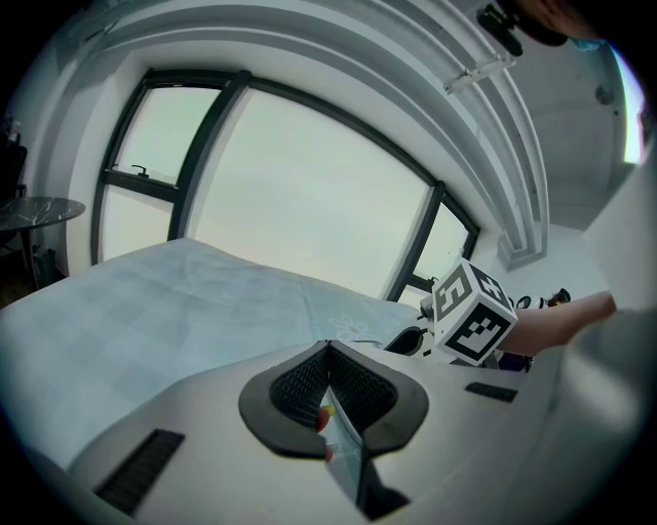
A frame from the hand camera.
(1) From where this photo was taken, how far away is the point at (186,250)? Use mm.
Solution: Somewhere near 456 mm.
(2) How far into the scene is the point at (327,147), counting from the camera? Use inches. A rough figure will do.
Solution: 36 in, roughly.
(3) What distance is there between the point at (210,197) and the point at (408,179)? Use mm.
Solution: Somewhere around 1477 mm.
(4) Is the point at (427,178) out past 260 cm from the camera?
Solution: No
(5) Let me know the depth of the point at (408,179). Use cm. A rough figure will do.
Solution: It's about 111 cm away.
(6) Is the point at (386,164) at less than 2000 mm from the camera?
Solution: Yes
